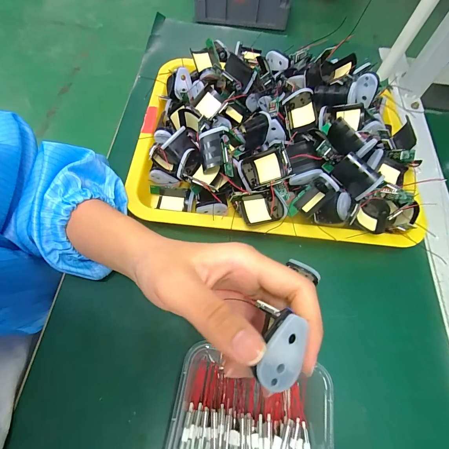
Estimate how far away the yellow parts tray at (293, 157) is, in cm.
32.8
